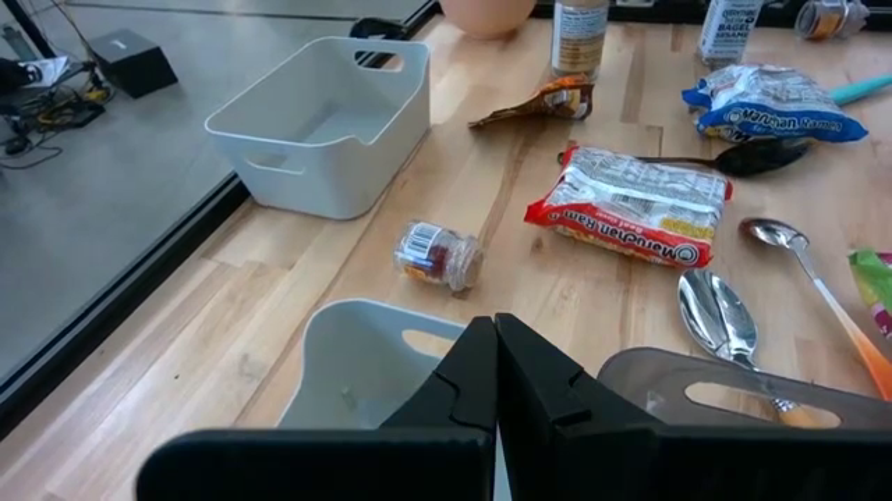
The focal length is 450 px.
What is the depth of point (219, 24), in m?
3.47
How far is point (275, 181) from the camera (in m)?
0.38
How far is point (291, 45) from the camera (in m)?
3.03
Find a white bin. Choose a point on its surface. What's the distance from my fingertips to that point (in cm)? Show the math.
Where the fingertips would meet: pixel (491, 333), depth: about 11.0 cm
White bin: pixel (328, 125), depth: about 49.8 cm
Forward = object depth - fingertip depth = 49.8 - 11.0 = 38.8 cm
Right of the fingertips: about -14.5 cm
Down from the fingertips: about -16.2 cm
Straight-line distance = sqrt(forward^2 + right^2 + down^2) = sqrt(38.8^2 + (-14.5)^2 + (-16.2)^2) = 44.5 cm
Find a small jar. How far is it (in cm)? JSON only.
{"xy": [439, 256], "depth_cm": 31.1}
